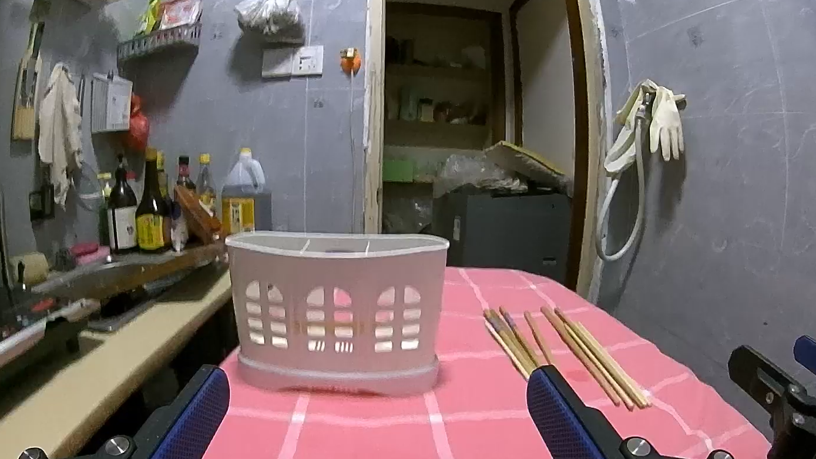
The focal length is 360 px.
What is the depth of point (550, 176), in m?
1.343
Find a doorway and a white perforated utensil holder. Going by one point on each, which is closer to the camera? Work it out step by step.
Doorway: at (468, 54), depth ≈ 198.9 cm
White perforated utensil holder: at (331, 311), depth ≈ 27.6 cm
Depths: 27.6 < 198.9
Closer to the camera: white perforated utensil holder
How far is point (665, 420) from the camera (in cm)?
21.3
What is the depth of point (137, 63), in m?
0.822
